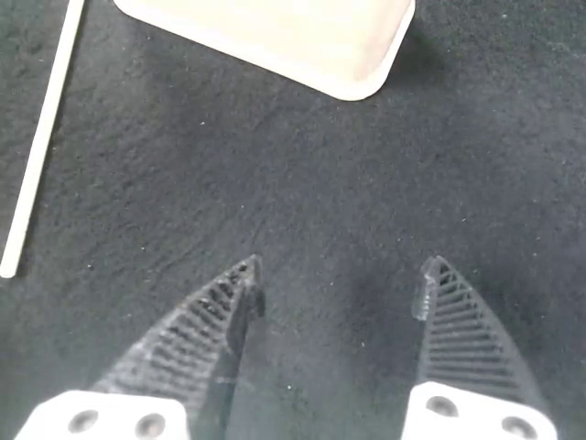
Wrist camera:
The Euclidean distance from the surface at x=228, y=258 to the surface at x=47, y=171 measures 93 mm.
The camera sees the surface at x=228, y=258 at a depth of 182 mm.
The distance of the surface at x=243, y=126 from the surface at x=439, y=294 is about 123 mm.
The distance between the camera and the surface at x=47, y=171 comes out to 190 mm.
The distance between the lens and the surface at x=567, y=191 is 191 mm.
The depth offset of the surface at x=396, y=222 relative to the surface at x=439, y=294 is 67 mm.
Looking through the camera, the surface at x=203, y=58 is about 205 mm away.
